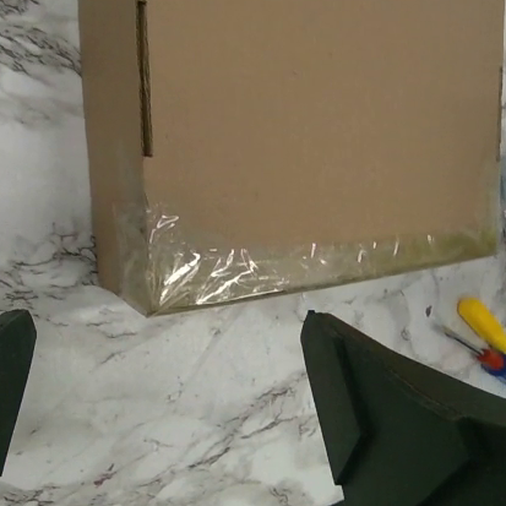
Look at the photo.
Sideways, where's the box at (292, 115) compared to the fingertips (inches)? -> My estimate is 2.2 in right.
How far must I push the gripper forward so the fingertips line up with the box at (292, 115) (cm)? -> Roughly 11.5 cm ahead of the tips.
